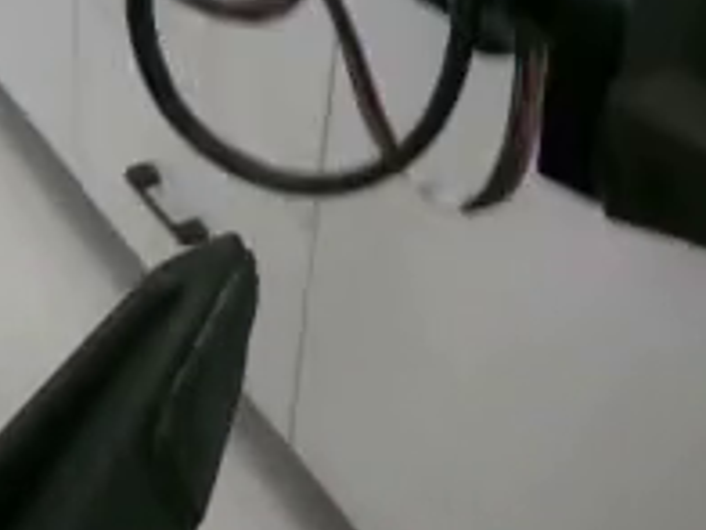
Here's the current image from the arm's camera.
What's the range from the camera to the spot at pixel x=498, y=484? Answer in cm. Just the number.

66.8

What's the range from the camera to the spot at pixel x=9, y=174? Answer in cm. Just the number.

127.1

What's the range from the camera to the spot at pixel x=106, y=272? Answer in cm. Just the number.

116.8

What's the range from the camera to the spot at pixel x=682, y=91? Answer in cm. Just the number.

20.9

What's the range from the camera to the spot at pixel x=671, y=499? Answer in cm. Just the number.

53.6

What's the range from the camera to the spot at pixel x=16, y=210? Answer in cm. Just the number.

122.9

